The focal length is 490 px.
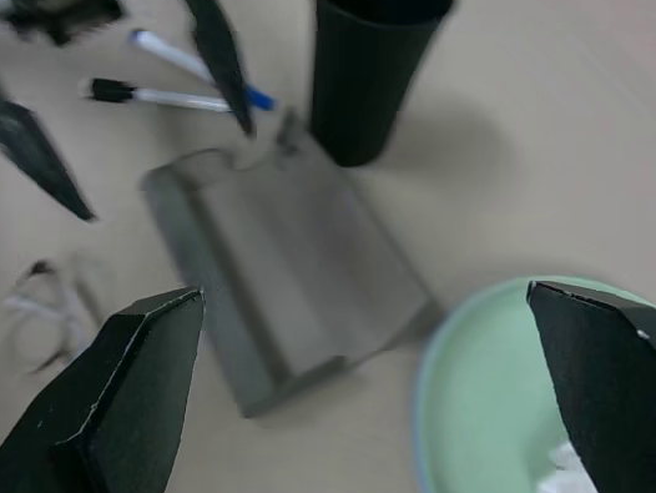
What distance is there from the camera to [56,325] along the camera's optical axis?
0.250 meters

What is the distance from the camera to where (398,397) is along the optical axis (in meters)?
0.255

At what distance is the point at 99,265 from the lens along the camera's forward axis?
0.888ft

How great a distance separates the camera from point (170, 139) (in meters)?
0.324

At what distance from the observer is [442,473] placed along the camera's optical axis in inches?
9.27

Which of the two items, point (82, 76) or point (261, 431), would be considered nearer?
point (261, 431)

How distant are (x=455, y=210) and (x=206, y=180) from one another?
0.531ft

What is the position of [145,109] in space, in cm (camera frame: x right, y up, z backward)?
(-12.7, 9.5, -33.5)

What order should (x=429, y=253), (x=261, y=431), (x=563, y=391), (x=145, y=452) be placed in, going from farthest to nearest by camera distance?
(x=429, y=253), (x=261, y=431), (x=563, y=391), (x=145, y=452)

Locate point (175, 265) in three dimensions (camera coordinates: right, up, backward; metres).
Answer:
(-0.086, -0.011, -0.272)

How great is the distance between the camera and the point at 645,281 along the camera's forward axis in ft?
1.048

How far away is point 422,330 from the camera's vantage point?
276mm

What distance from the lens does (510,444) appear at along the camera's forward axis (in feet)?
0.785

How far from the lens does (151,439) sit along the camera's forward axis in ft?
0.239

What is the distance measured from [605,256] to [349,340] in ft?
0.614

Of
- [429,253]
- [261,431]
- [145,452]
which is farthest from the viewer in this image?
[429,253]

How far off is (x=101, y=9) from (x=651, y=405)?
217 mm

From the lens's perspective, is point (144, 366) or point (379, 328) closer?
point (144, 366)

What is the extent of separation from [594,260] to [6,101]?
0.332 metres

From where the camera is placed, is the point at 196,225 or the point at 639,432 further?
the point at 196,225

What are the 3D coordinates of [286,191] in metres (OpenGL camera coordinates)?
(-0.027, 0.035, -0.311)

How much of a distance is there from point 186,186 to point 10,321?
0.386 ft

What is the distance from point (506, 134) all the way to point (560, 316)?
309 millimetres
